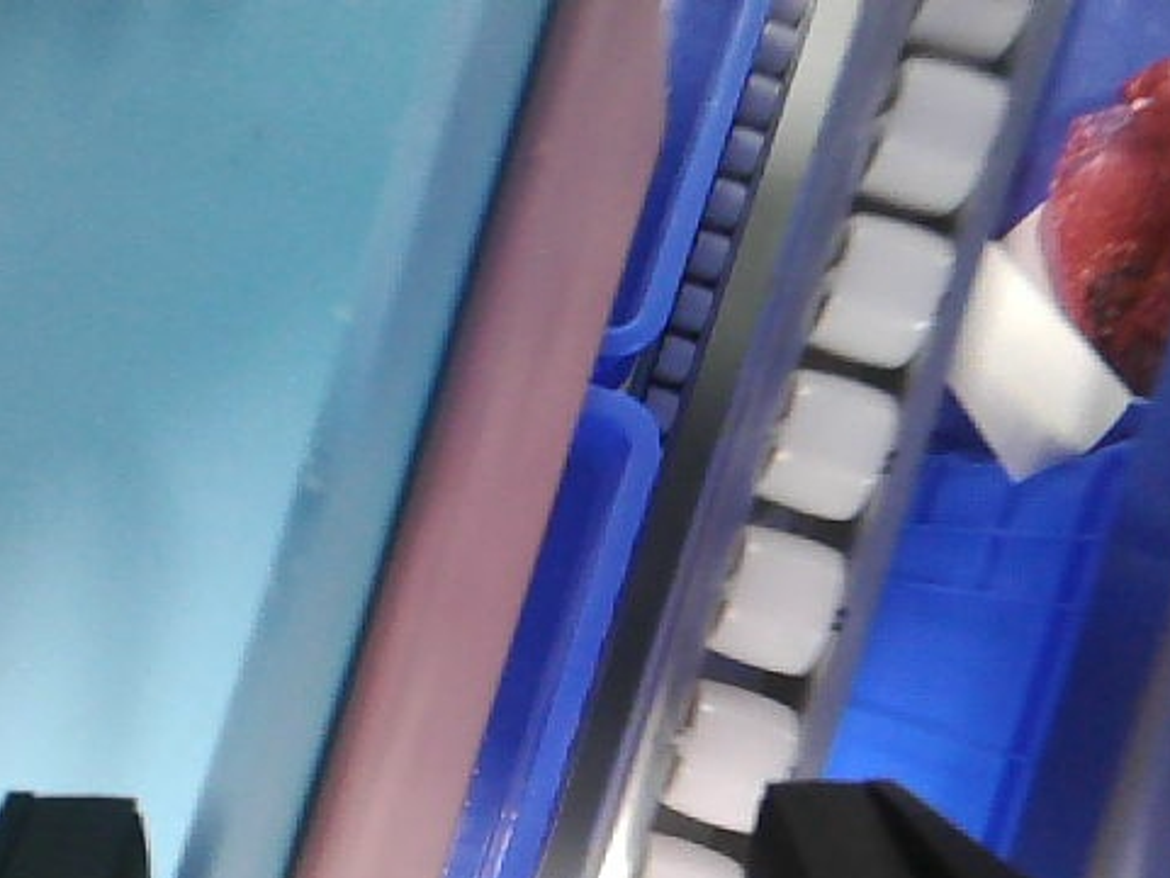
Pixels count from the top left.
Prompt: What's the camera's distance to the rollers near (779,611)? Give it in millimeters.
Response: It's 255 mm away.

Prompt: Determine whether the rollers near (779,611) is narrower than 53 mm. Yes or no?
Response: Yes.

